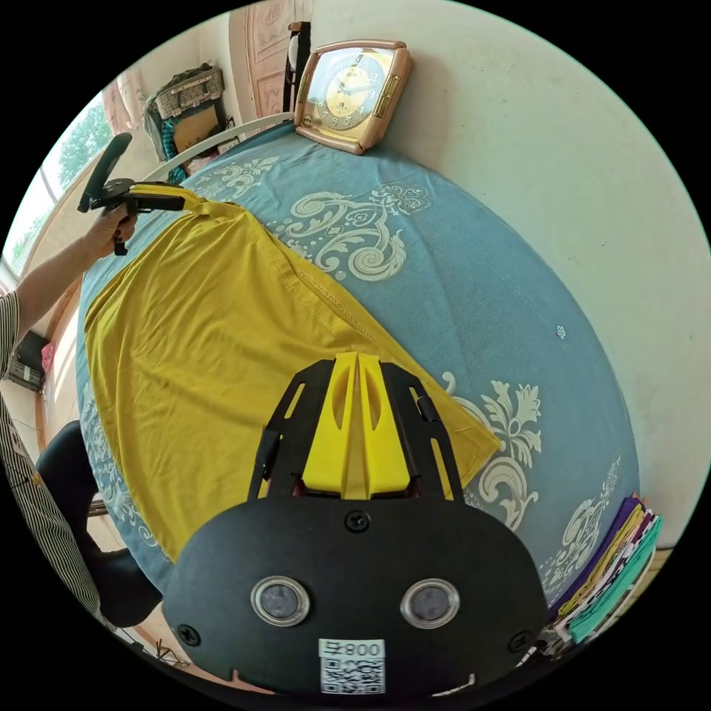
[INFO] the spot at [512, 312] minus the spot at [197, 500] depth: 8.1 cm
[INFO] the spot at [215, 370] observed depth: 20.8 cm
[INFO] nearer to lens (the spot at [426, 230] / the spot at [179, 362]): the spot at [179, 362]
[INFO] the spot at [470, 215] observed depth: 29.8 cm
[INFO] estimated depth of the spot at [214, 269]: 24.5 cm
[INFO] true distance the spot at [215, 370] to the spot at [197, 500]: 15.8 cm
